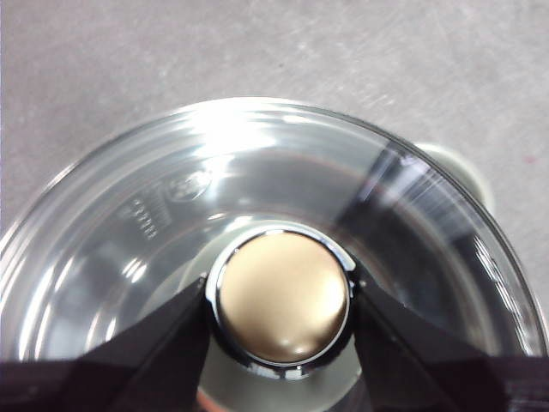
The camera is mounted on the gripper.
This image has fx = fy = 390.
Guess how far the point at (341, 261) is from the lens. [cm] ~11.7 centimetres
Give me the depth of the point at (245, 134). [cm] ~20.5 centimetres
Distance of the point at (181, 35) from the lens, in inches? ~16.7 inches
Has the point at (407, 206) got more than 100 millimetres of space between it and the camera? yes
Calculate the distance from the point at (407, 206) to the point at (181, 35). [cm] ~33.8 centimetres
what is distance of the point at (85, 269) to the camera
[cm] ~19.4 centimetres
